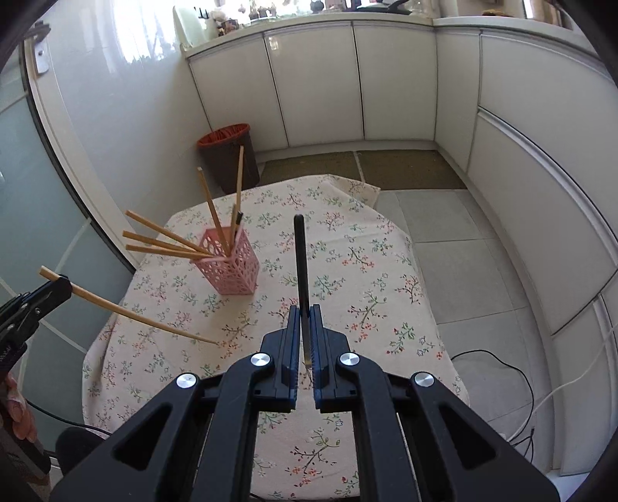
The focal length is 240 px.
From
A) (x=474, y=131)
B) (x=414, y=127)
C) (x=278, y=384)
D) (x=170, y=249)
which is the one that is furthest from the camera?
(x=414, y=127)

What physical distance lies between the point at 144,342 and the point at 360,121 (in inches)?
49.03

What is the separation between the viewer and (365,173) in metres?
1.058

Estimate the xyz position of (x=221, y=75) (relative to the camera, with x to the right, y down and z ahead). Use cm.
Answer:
(-41.0, -87.9, 86.7)

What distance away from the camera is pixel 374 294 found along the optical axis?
35.7 centimetres

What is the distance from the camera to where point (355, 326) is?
32.9 centimetres

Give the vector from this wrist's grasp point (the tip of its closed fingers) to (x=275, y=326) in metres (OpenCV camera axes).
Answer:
(-0.046, 0.072, 0.222)

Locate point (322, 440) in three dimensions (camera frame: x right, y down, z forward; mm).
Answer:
(22, 230, 230)

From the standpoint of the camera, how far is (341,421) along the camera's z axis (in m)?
0.243

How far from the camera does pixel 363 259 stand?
0.406 metres

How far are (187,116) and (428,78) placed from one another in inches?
46.28

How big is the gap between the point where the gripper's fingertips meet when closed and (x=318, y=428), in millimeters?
214

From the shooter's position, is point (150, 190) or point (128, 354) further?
point (150, 190)

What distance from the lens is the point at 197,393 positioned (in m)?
0.060

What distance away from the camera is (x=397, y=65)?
78.4cm

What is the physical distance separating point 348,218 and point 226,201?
31.7cm

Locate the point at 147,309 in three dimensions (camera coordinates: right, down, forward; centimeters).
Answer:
(-32.8, 11.2, 41.0)

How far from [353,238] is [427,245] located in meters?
0.426

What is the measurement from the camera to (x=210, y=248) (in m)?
0.384

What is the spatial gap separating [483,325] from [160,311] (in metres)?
0.797

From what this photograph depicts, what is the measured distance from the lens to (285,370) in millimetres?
75

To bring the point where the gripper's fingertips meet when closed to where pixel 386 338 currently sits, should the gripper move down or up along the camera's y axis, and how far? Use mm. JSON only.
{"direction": "down", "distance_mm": 81}

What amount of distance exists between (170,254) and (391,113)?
1180 millimetres

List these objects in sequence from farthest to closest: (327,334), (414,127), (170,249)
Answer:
1. (414,127)
2. (170,249)
3. (327,334)

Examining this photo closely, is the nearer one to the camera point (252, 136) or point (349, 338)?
point (349, 338)

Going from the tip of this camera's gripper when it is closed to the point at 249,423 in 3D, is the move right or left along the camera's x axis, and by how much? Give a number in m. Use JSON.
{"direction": "left", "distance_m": 0.017}
